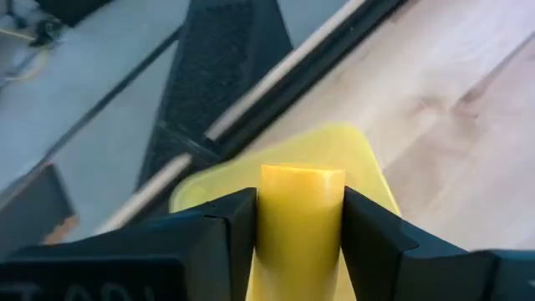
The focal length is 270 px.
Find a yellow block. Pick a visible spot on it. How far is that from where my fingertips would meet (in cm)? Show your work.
Where the fingertips would meet: at (295, 200), depth ~ 11.0 cm
Yellow block: at (302, 189), depth ~ 8.5 cm
Ahead = object depth - fingertip depth = 8.5 - 11.0 = -2.5 cm
Right of the fingertips ~ 0.0 cm
Down from the fingertips ~ -0.8 cm
Straight-line distance = sqrt(ahead**2 + right**2 + down**2) = sqrt((-2.5)**2 + 0.0**2 + (-0.8)**2) = 2.6 cm
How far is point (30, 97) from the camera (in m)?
1.959
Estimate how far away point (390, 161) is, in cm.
20.9
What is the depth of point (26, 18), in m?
2.190
